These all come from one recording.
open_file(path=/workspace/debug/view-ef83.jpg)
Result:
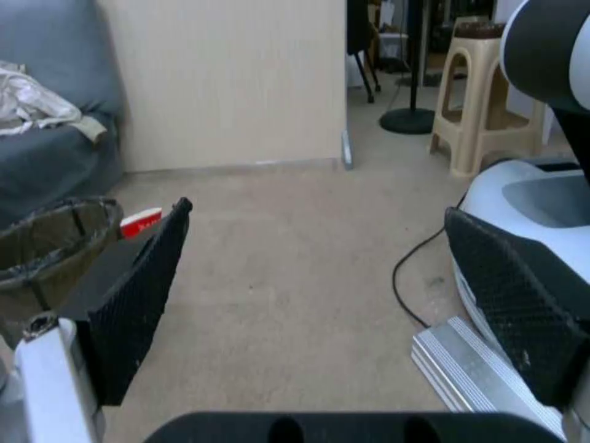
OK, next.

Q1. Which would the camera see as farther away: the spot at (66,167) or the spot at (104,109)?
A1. The spot at (104,109).

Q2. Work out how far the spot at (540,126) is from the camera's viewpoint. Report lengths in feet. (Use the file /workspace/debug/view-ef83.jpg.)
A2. 4.0 feet.

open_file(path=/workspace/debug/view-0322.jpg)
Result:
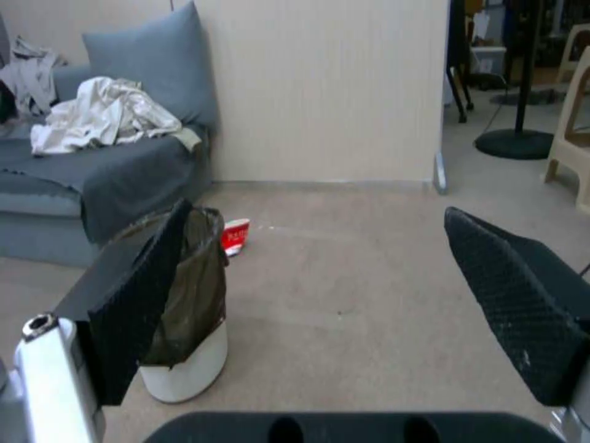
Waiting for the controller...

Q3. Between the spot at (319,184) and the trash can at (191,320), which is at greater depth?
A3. The spot at (319,184).

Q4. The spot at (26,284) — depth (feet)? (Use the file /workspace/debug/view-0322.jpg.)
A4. 3.5 feet.

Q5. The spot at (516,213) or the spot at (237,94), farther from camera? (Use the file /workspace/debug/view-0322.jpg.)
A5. The spot at (237,94).

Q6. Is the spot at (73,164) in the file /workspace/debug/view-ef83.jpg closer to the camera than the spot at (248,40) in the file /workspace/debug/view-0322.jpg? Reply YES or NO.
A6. YES.

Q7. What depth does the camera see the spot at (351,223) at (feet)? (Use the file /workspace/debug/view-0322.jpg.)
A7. 3.9 feet.

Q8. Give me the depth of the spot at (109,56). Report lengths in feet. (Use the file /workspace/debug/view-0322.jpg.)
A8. 4.8 feet.

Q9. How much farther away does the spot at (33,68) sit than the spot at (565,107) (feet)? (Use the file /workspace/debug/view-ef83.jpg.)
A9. 2.7 feet.

